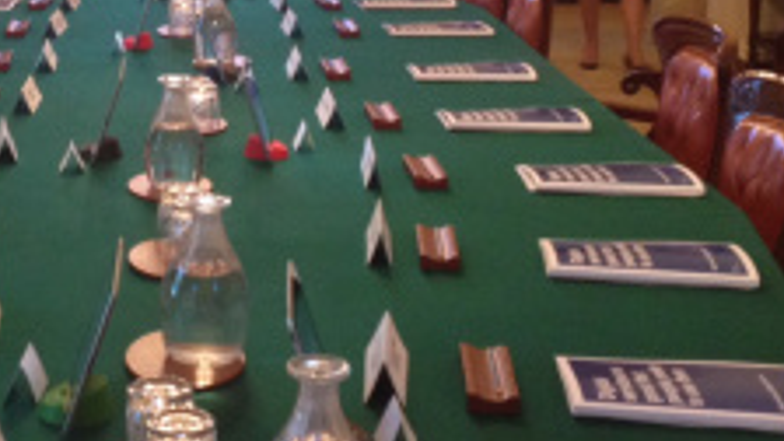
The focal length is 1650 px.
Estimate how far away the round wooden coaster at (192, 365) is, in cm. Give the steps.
Opposite edges: (126, 350), (242, 372)
Physical size ≈ 14.3 cm
Apparent size = √((242 - 126)² + (372 - 350)²) = 118 px
Depth = focal length × physical size / apparent size = 1650 × 14.3 / 118 = 200.0 cm
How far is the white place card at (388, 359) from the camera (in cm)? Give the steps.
Opposite edges: (387, 310), (382, 404)
Physical size ≈ 10.7 cm
Apparent size = √((387 - 382)² + (404 - 310)²) = 94 px
Depth = focal length × physical size / apparent size = 1650 × 10.7 / 94 = 187.8 cm
